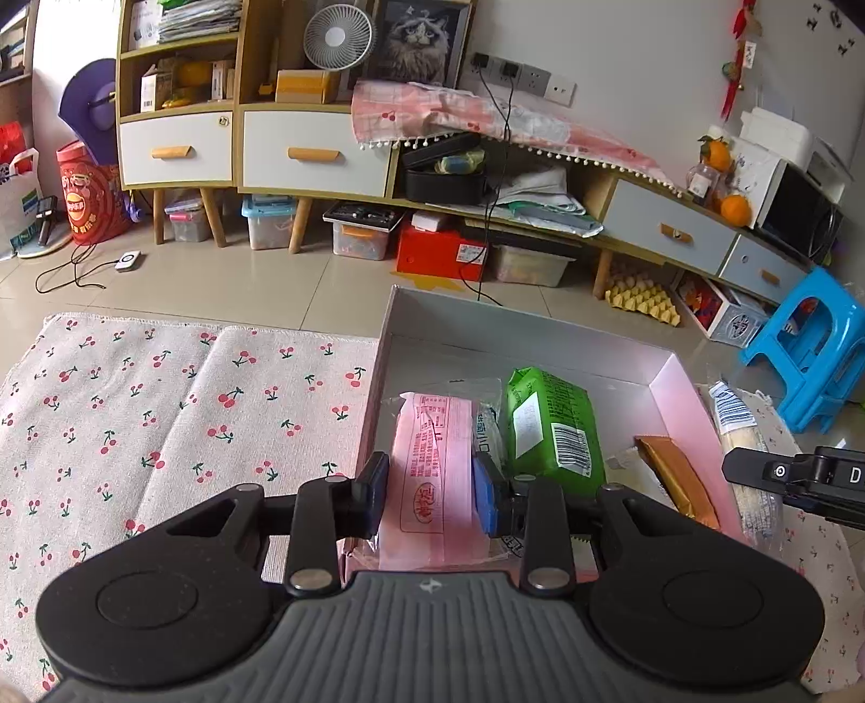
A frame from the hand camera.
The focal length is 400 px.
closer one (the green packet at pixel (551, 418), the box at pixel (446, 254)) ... green packet
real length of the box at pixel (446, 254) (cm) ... 22
